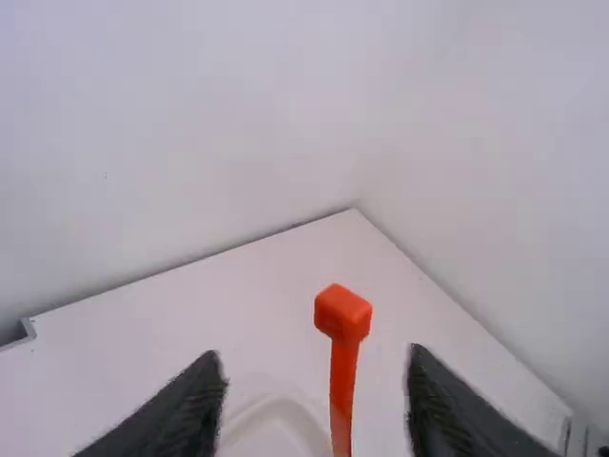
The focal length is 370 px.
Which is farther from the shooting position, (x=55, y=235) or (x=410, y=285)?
(x=410, y=285)

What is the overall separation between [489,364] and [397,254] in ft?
1.05

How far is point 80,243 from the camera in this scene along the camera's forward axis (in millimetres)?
461

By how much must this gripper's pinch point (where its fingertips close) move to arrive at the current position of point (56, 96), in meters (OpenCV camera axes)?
(-0.234, -0.158, 0.240)

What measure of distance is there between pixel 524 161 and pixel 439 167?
0.18 metres

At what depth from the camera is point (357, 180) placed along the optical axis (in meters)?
0.94

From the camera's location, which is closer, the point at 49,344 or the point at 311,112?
the point at 49,344

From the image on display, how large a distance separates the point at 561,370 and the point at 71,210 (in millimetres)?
955

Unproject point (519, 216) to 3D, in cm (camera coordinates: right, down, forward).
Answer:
(43.8, -3.3, 78.4)

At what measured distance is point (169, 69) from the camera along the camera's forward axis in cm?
39.4

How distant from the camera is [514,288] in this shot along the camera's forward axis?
821 mm

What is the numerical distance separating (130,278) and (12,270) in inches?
6.68

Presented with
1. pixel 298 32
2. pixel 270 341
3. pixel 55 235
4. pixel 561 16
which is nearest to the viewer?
pixel 55 235

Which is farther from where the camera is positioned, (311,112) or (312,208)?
(312,208)

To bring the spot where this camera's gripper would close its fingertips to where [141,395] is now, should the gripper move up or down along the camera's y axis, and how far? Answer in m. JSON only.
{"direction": "down", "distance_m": 0.166}

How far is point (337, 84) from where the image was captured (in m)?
0.62

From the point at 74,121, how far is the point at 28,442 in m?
0.33

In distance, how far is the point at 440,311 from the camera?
0.85 meters

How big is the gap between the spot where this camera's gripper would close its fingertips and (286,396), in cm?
44.3

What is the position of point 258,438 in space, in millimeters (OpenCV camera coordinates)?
(-69, 263, 470)

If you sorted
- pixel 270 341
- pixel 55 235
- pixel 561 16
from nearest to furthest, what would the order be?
pixel 55 235 < pixel 270 341 < pixel 561 16

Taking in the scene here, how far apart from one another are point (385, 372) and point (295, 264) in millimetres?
265

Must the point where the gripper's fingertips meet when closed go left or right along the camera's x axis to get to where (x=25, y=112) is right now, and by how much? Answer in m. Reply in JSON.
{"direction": "left", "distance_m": 0.255}

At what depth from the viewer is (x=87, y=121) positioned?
1.207 ft

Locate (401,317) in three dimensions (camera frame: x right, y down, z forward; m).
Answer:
(0.184, 0.178, 0.775)

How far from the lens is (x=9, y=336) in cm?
45.8

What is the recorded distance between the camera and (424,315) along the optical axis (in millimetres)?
813
